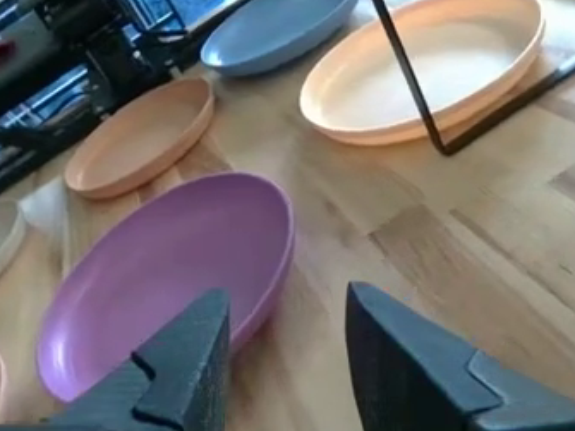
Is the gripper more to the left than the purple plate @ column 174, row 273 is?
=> No.
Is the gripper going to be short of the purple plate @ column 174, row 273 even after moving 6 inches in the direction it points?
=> Yes.
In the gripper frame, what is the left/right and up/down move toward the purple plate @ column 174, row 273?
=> Left by 2.2 inches, then down by 5.0 inches.
